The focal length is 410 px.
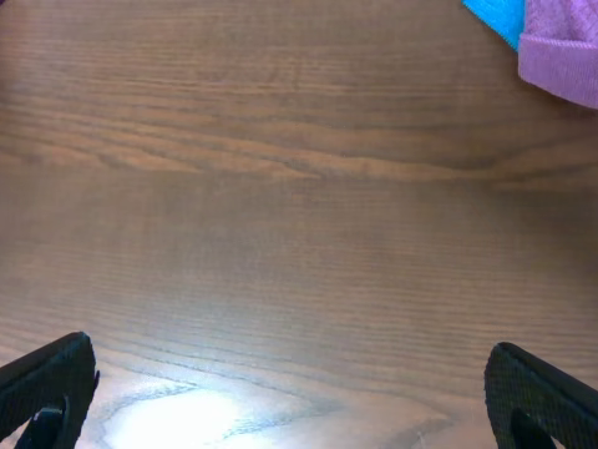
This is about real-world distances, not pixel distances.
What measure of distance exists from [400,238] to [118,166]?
10.26 inches

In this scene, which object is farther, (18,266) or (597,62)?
(18,266)

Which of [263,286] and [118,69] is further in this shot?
[118,69]

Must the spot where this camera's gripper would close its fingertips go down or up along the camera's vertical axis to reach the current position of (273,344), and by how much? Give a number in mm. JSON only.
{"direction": "down", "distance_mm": 62}

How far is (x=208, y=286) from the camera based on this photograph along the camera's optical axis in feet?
1.11

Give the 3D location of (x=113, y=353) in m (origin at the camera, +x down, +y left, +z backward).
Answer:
(0.109, 0.156, -0.336)

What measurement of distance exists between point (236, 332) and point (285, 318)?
0.04 m

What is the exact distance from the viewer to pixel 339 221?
33.8 centimetres

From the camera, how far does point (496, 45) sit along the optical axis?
1.164ft

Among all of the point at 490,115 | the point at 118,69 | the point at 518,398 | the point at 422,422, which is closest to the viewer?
the point at 518,398

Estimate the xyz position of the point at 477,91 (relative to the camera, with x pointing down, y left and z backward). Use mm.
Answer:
(-114, -153, -348)

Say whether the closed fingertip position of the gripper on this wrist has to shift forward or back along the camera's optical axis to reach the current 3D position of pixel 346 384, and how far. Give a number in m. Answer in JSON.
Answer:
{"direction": "forward", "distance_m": 0.217}

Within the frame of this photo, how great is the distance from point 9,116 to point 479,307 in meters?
0.47

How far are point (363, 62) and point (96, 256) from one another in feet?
0.97

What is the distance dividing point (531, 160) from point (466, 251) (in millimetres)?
93

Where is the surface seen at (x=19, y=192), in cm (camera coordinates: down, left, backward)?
(-3.0, 26.7, -37.5)

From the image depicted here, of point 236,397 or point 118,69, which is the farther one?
point 118,69

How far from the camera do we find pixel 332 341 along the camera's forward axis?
1.048 feet

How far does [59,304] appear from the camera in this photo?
1.146 ft

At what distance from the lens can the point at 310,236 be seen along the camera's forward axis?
338 mm

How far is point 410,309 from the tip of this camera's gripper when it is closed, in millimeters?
243

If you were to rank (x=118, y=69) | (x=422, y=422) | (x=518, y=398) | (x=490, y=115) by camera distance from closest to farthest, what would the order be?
(x=518, y=398) → (x=422, y=422) → (x=490, y=115) → (x=118, y=69)

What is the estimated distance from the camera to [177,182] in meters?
0.36

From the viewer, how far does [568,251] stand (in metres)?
0.31

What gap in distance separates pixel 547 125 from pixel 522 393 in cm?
32.3

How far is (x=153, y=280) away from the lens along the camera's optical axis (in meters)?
0.34

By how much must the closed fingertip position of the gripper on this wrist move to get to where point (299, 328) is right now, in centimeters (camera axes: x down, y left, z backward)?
(4.9, -0.3, -22.9)
